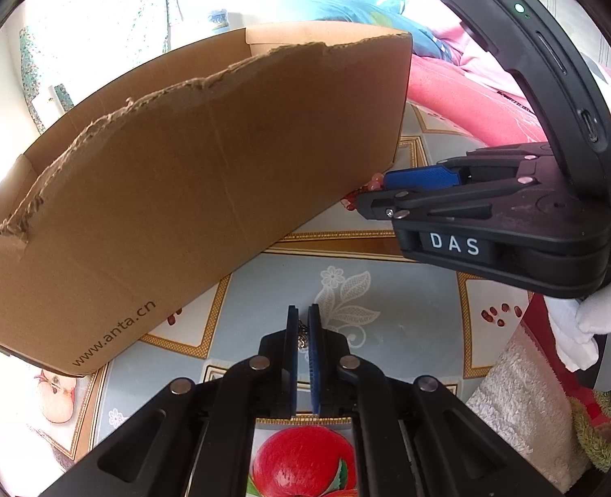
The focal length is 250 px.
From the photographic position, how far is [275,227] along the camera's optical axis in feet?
0.470

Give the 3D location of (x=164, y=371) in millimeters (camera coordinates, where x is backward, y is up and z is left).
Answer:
(-110, -68, 78)

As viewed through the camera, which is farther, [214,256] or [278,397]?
[214,256]

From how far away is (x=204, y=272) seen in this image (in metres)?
0.127

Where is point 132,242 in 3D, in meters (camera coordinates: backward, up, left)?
(-0.083, 0.003, 0.070)

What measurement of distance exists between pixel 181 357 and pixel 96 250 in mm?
74

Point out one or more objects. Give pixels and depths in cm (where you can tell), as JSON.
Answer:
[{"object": "worktop", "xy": [401, 306], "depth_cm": 12.6}, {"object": "small silver chain", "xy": [302, 339]}]

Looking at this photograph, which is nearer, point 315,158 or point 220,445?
point 220,445

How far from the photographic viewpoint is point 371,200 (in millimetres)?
142

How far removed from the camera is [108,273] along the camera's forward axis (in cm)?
8.2

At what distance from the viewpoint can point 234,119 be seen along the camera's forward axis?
0.081 metres

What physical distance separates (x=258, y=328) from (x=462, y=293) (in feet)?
0.391

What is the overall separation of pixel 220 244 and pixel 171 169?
51mm

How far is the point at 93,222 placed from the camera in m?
0.065

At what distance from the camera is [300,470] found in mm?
81

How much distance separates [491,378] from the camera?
97 mm

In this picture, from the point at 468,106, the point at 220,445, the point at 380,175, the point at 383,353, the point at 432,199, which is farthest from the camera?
the point at 468,106

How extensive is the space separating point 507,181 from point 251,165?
4.16 inches
